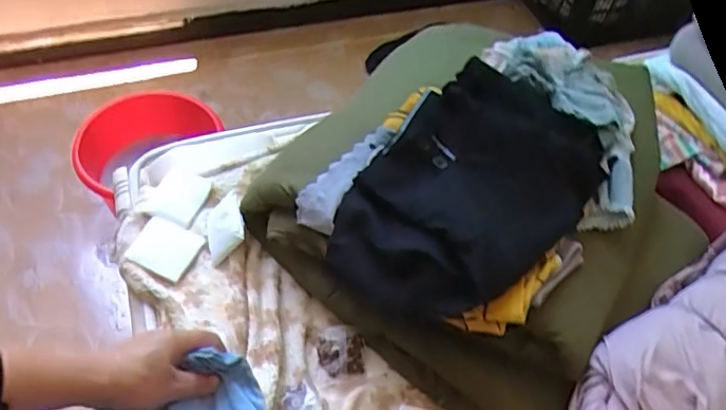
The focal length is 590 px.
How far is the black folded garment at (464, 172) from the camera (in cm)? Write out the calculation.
Edge pixels: (547, 98), (371, 301)
Actual size ≈ 31.4 cm
Size in the image = √((547 - 371)² + (301 - 98)²) = 269 px
Distance = focal length × actual size / size in the image = 590 × 31.4 / 269 = 68.9 cm
